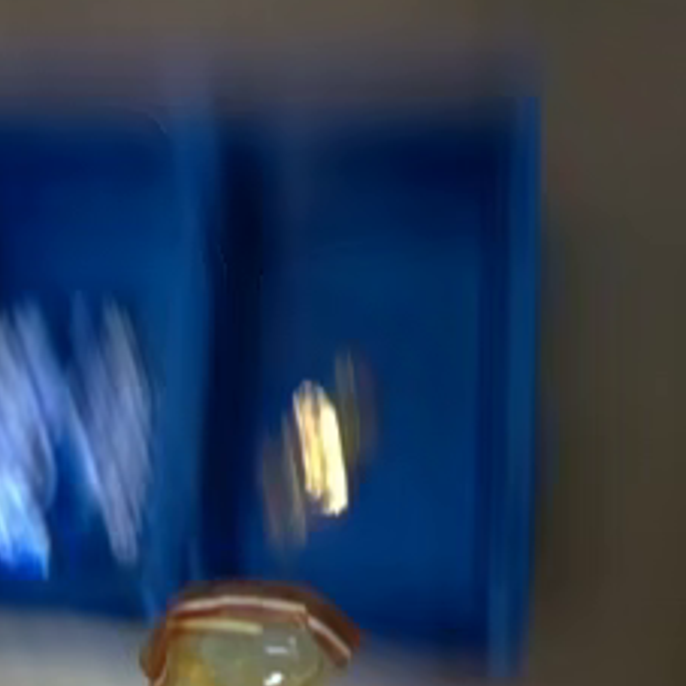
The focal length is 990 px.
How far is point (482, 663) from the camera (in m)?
0.326
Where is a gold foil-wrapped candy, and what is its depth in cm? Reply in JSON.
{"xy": [252, 642], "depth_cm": 8.8}
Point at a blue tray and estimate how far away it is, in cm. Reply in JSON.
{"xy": [300, 237], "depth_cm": 35.2}
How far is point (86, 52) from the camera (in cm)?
37.9
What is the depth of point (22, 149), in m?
0.318
